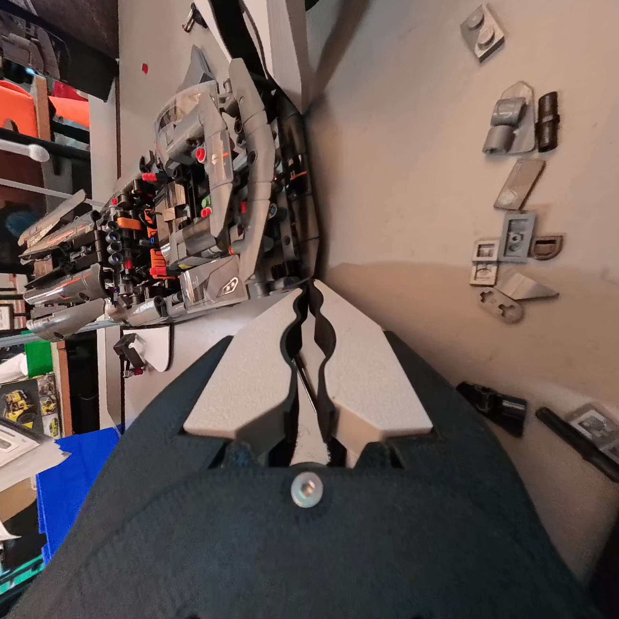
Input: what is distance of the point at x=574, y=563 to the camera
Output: About 8.7 centimeters.
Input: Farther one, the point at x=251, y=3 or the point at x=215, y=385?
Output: That would be the point at x=251, y=3.
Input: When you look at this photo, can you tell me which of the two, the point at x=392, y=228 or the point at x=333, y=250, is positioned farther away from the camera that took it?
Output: That's the point at x=333, y=250.
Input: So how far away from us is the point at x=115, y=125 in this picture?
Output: I'd estimate 36.3 centimeters.
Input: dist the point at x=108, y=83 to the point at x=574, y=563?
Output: Estimated: 59.9 centimeters.
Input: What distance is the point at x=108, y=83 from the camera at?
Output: I'd estimate 35.5 centimeters.
